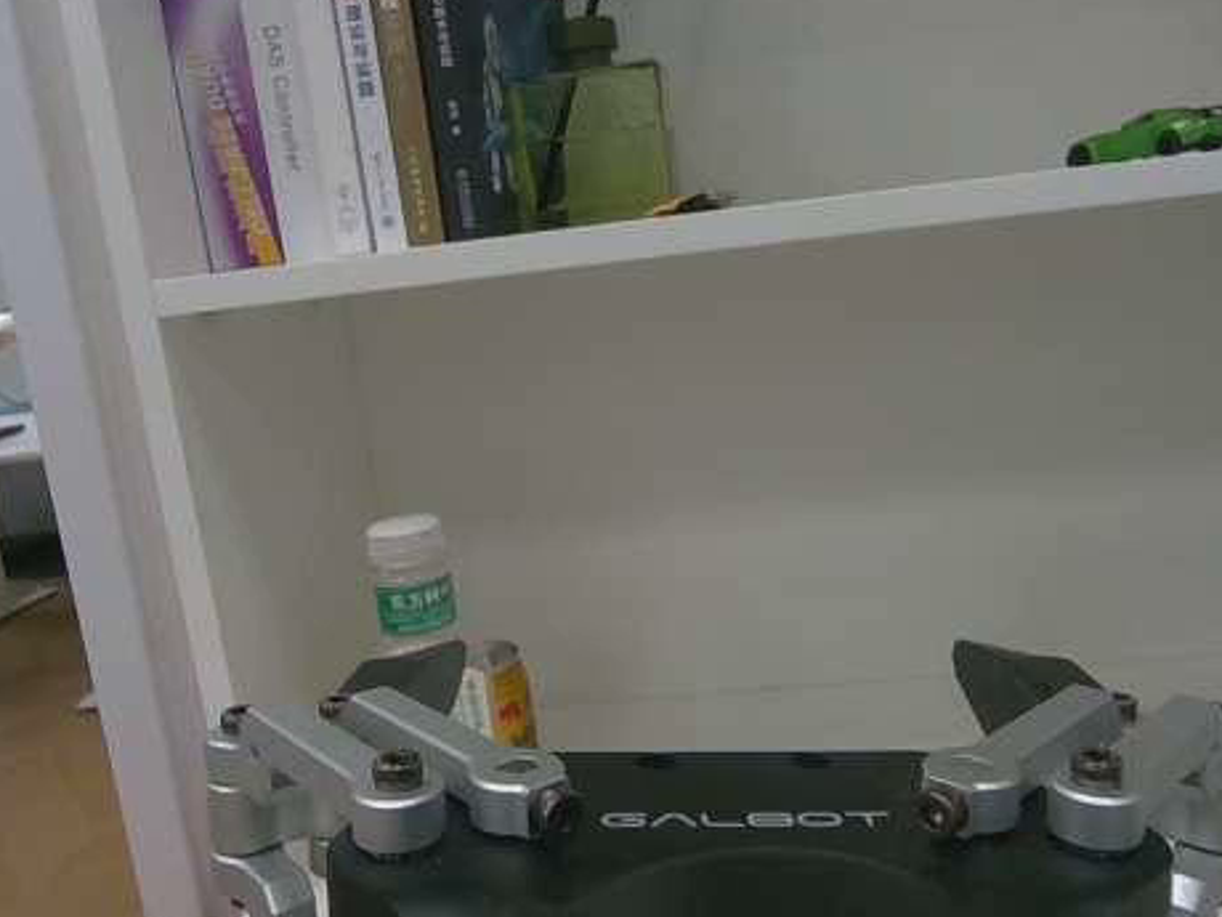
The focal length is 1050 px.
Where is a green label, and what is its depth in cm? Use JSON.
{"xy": [407, 607], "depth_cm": 54.8}
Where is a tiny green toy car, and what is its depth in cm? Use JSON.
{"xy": [1175, 128], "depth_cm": 50.0}
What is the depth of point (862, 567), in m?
0.75
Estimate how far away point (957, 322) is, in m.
0.71
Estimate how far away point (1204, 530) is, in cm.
72.2
